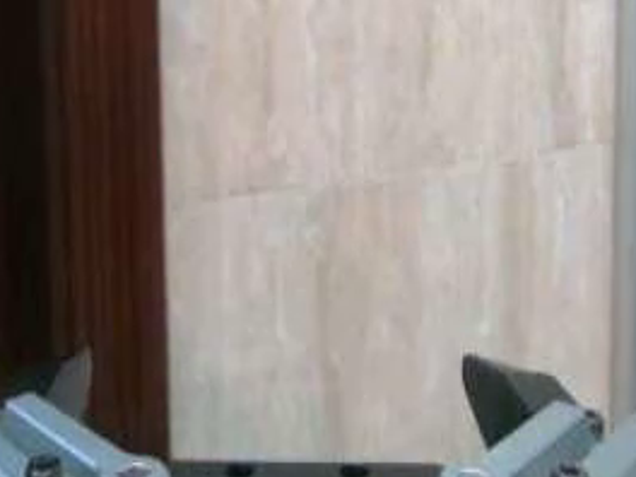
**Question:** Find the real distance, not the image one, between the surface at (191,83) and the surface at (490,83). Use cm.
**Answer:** Best guess: 28.4 cm.

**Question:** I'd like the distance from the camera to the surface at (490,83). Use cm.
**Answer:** About 69.6 cm.

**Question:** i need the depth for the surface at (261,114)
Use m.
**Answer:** Around 0.578 m.

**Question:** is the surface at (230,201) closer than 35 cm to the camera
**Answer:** nope

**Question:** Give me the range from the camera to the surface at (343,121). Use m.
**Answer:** 0.618 m or so.

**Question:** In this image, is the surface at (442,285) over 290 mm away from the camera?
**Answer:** yep

